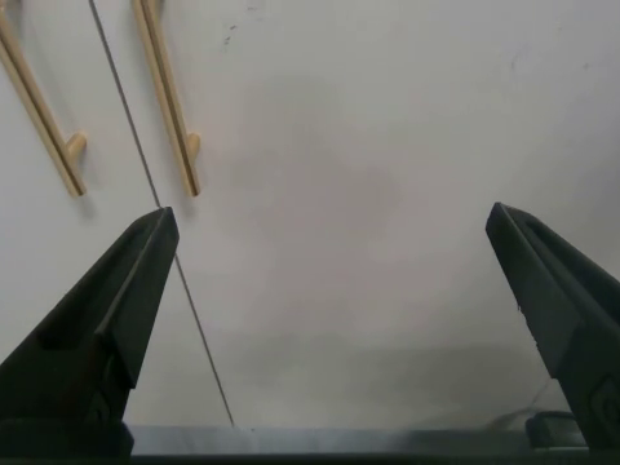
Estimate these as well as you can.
how far point x=615, y=101 from the cabinet fronts near x=382, y=168
Roughly is fine. Tell me briefly. -> Just about 14 centimeters.
